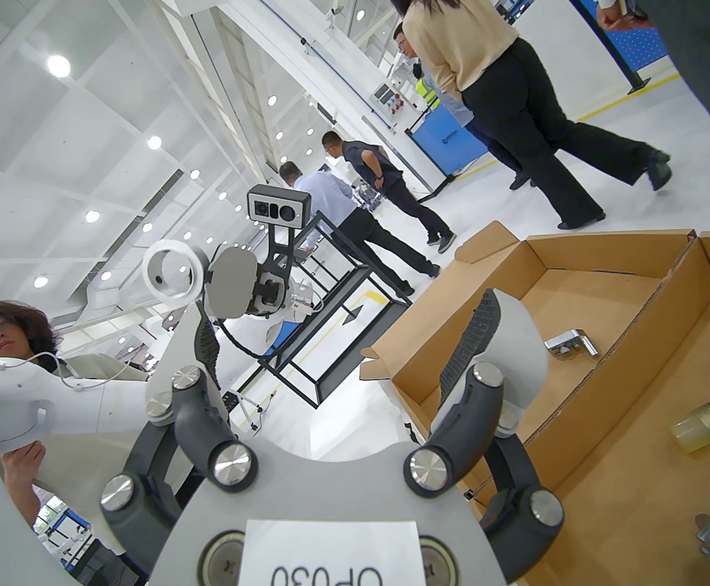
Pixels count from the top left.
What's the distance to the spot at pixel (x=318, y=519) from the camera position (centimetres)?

5.1 cm

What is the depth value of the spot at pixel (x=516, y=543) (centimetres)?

5.7 cm

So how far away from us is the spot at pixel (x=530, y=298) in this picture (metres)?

0.411 m

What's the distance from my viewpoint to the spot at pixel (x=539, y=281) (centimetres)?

41.8 cm

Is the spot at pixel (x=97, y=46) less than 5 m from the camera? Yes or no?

yes

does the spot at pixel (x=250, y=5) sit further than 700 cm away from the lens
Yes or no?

no

